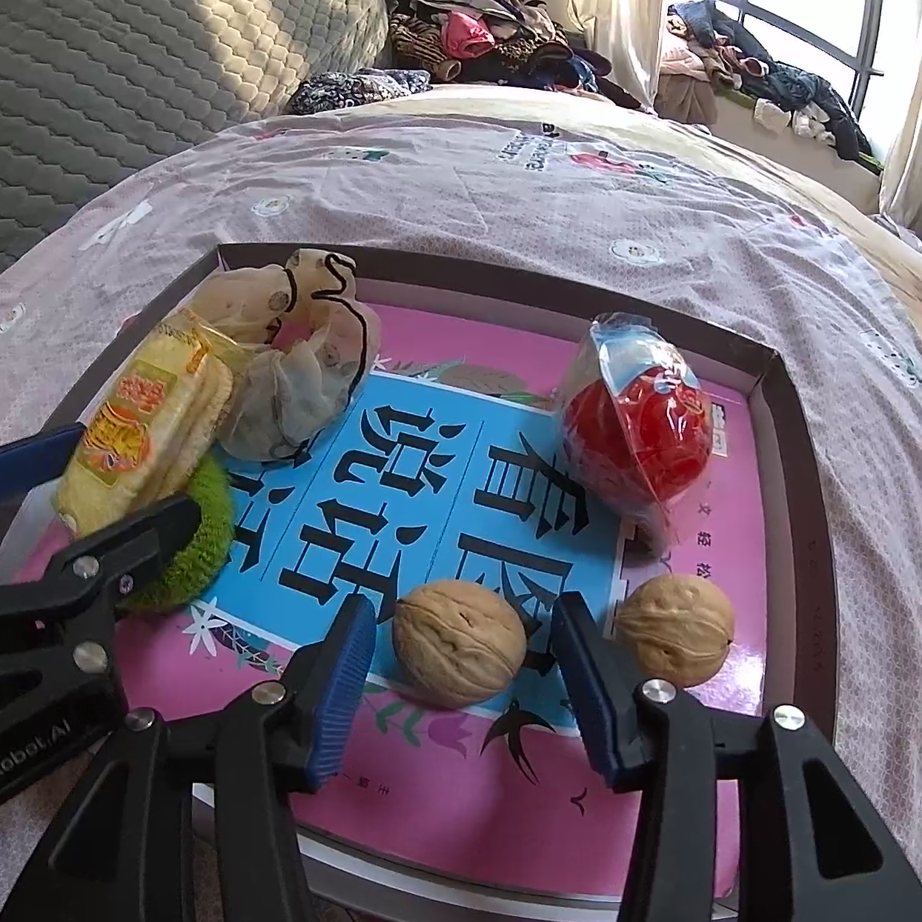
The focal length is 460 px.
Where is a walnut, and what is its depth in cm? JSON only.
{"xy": [456, 636], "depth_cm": 10.2}
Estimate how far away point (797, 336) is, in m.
0.22
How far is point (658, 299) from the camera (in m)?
0.22
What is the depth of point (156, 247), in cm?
26.6
